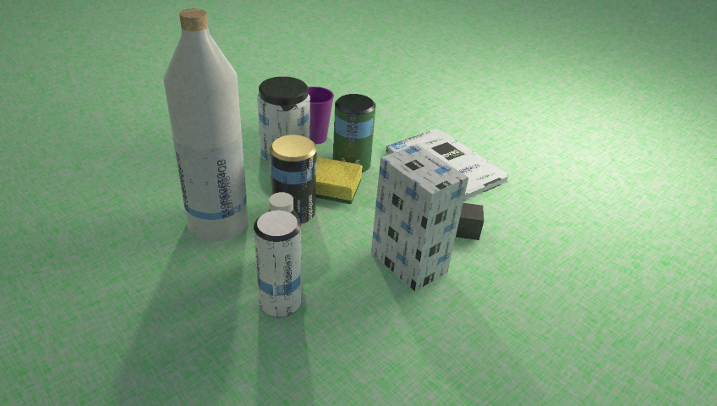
[request] Taking depth into account, what's the distance between point <413, 224> and the bottle located at <206, 132>? Report lengths in mm.
[reply] 279mm
[request] Please tell me the depth of point <604, 337> as seen from the camera. Report lengths in mm.
[reply] 697mm
[request] What's the length of the vector from the jar located at <281, 111> to the box located at <417, 215>? Report lengths in mm.
[reply] 324mm
[request] distance camera the jar located at <281, 111>
Report lengths in mm.
[reply] 880mm
[request] What distance separates the can located at <278, 262> from the camera? Report lengths in mm.
[reply] 629mm
[request] between the bottle located at <206, 132> and point <372, 202> which is further from camera
[reply] Point <372, 202>
[request] what depth is the box located at <417, 215> at
Report lengths in mm.
[reply] 676mm
[request] Could you estimate how far point <173, 168> is from the camera? Report lengths in mm.
[reply] 927mm
